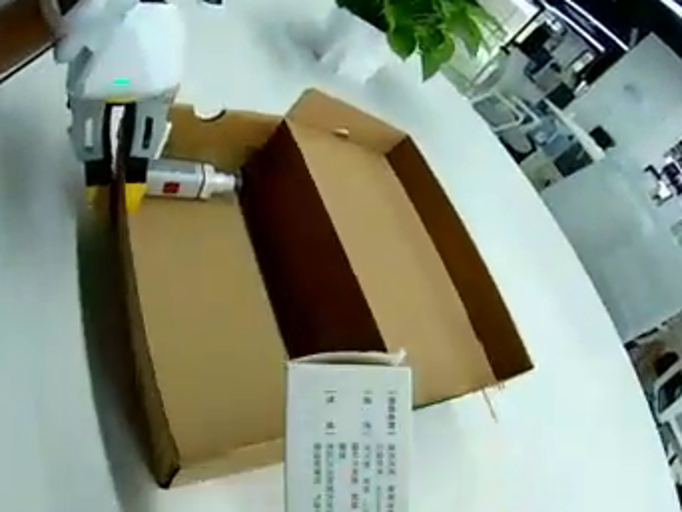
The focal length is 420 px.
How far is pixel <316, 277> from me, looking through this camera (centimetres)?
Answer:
34.3
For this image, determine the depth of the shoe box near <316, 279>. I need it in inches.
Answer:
13.5
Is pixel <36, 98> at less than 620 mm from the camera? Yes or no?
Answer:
yes
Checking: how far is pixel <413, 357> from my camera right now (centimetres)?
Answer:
30.1
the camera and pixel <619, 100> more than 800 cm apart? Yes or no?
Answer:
no
